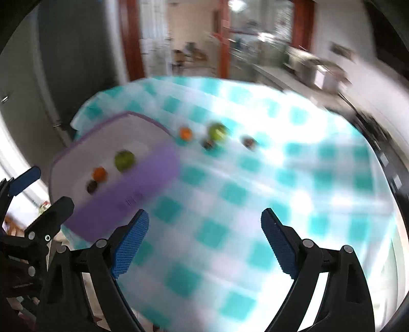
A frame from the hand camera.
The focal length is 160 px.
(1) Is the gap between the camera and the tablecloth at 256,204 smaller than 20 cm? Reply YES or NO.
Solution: NO.
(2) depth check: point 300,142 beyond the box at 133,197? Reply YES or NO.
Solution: YES.
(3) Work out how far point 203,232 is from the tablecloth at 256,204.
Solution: About 142 mm.
